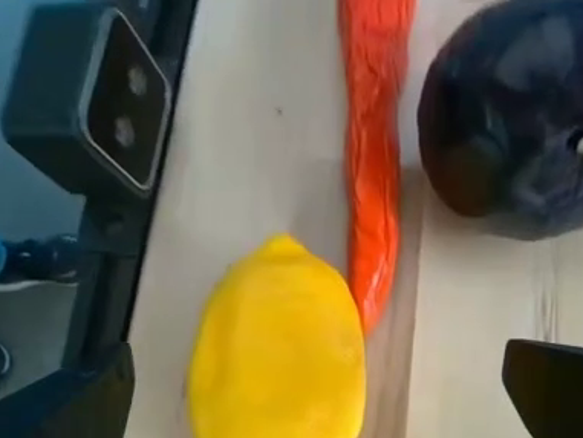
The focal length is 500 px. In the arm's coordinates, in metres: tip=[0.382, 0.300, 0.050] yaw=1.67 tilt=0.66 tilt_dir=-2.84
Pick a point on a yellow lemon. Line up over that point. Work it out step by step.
Yellow lemon: at (277, 368)
Where the gripper would land: (328, 367)
Gap right in the picture ≈ -0.012 m
Gap up in the picture ≈ 0.000 m
Picture right, in the arm's axes = (cos(yaw), sin(yaw)) = (cos(1.67), sin(1.67)) = (-0.099, 0.995)
Picture up, in the arm's axes = (-sin(yaw), cos(yaw)) = (-0.995, -0.099)
Move = gap right × picture right + gap up × picture up = -0.012 × (-0.099, 0.995) + 0.000 × (-0.995, -0.099) = (0.001, -0.012) m
New position = tip + move = (0.382, 0.300) + (0.001, -0.012) = (0.383, 0.288) m
Distance to move = √(0.001² + (-0.012)²) = 0.012 m
Lined up to begin with (within 0.02 m)? 0.012 < 0.02, so yes
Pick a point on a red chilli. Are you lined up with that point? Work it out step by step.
Red chilli: at (377, 153)
Where the gripper would land: (328, 367)
Gap right in the picture ≈ 0.016 m
Gap up in the picture ≈ 0.072 m
Picture right, in the arm's axes = (cos(yaw), sin(yaw)) = (cos(1.67), sin(1.67)) = (-0.099, 0.995)
Picture up, in the arm's axes = (-sin(yaw), cos(yaw)) = (-0.995, -0.099)
Move = gap right × picture right + gap up × picture up = 0.016 × (-0.099, 0.995) + 0.072 × (-0.995, -0.099) = (-0.073, 0.009) m
New position = tip + move = (0.382, 0.300) + (-0.073, 0.009) = (0.309, 0.309) m
Distance to move = √((-0.073)² + 0.009²) = 0.074 m
Lined up (within 0.02 m)? 0.074 ≥ 0.02, so no
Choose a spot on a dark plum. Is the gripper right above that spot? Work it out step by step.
Dark plum: at (550, 114)
Where the gripper would land: (328, 367)
Gap right in the picture ≈ 0.055 m
Gap up in the picture ≈ 0.057 m
Picture right, in the arm's axes = (cos(yaw), sin(yaw)) = (cos(1.67), sin(1.67)) = (-0.099, 0.995)
Picture up, in the arm's axes = (-sin(yaw), cos(yaw)) = (-0.995, -0.099)
Move = gap right × picture right + gap up × picture up = 0.055 × (-0.099, 0.995) + 0.057 × (-0.995, -0.099) = (-0.062, 0.049) m
New position = tip + move = (0.382, 0.300) + (-0.062, 0.049) = (0.320, 0.349) m
Distance to move = √((-0.062)² + 0.049²) = 0.079 m
Lined up (within 0.02 m)? 0.079 ≥ 0.02, so no
